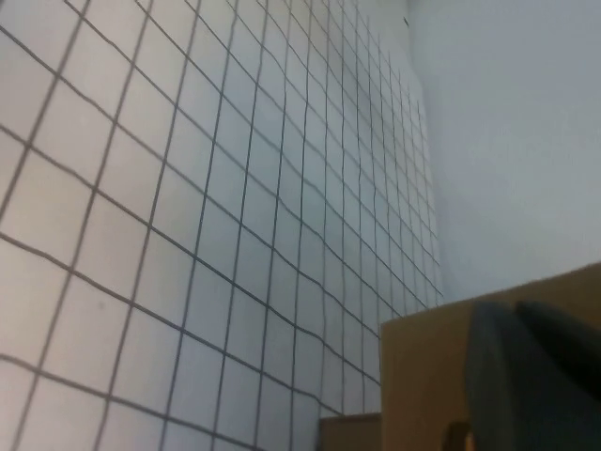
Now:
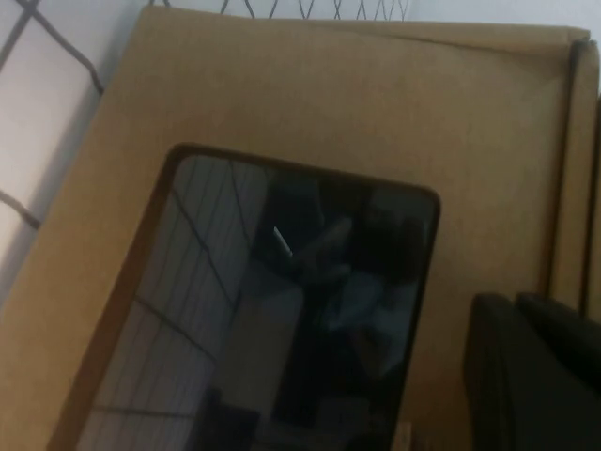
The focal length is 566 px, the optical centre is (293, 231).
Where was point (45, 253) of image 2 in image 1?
out of view
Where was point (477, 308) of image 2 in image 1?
on the gripper
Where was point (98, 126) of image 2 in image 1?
out of view
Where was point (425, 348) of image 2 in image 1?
out of view
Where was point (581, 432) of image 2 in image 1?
on the gripper
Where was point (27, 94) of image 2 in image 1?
out of view
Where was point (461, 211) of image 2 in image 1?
out of view
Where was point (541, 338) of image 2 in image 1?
on the gripper
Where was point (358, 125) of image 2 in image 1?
out of view
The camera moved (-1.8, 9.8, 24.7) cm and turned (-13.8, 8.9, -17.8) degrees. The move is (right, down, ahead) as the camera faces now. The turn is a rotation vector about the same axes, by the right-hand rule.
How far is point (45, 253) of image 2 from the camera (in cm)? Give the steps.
Match in image 1: out of view, so can't triangulate
Depth by eye ~ 14.8 cm
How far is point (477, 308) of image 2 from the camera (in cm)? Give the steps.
Match in image 1: it moves with the camera, so can't triangulate
Depth by eye ~ 11.2 cm
